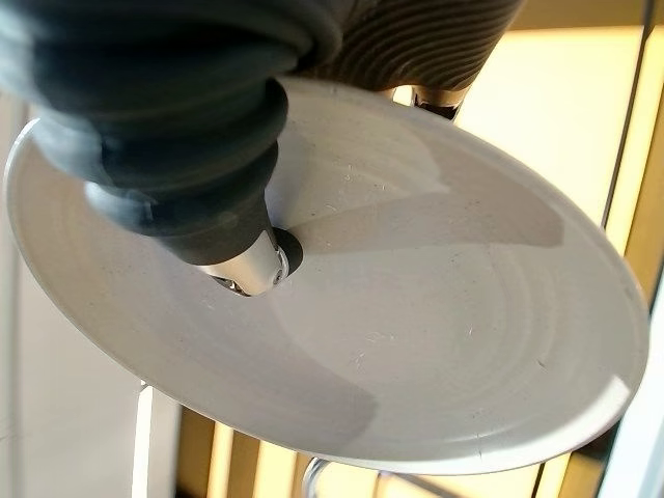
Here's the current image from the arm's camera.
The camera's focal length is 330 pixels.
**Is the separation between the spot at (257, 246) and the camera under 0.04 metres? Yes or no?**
no

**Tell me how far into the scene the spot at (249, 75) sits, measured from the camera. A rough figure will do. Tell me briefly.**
0.05 metres from the camera.

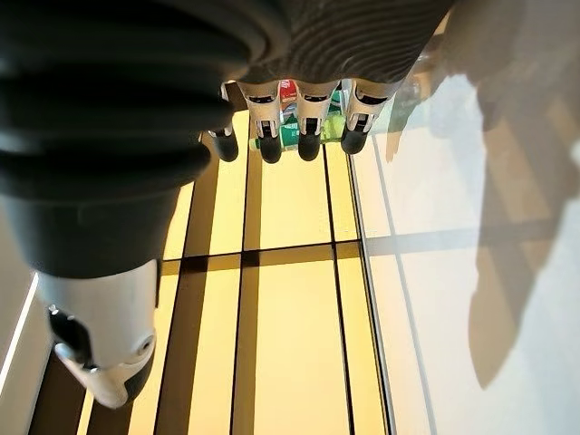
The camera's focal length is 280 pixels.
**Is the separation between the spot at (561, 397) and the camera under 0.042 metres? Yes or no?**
no

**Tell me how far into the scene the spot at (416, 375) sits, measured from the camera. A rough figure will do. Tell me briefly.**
0.29 metres from the camera.

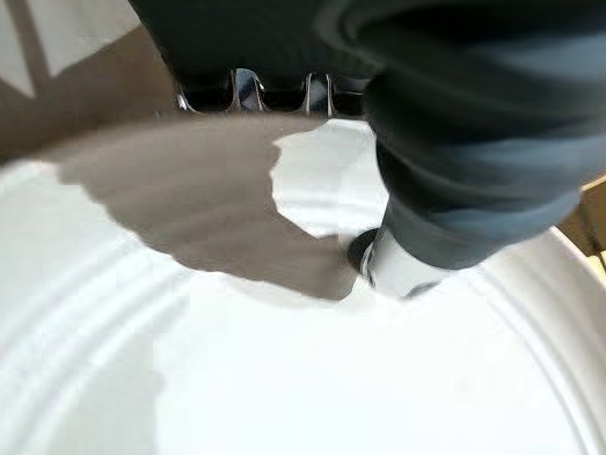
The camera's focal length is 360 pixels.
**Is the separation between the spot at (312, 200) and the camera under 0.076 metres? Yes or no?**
no

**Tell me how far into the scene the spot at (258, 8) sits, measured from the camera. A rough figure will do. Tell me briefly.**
0.07 metres from the camera.

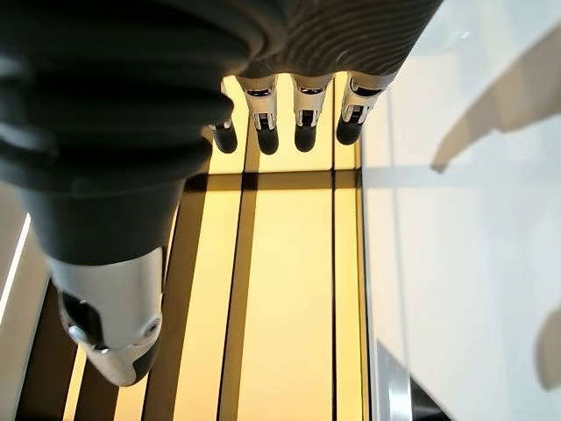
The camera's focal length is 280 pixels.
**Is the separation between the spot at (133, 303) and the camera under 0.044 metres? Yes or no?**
no

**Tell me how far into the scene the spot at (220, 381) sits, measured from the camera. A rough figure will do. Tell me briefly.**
0.54 metres from the camera.

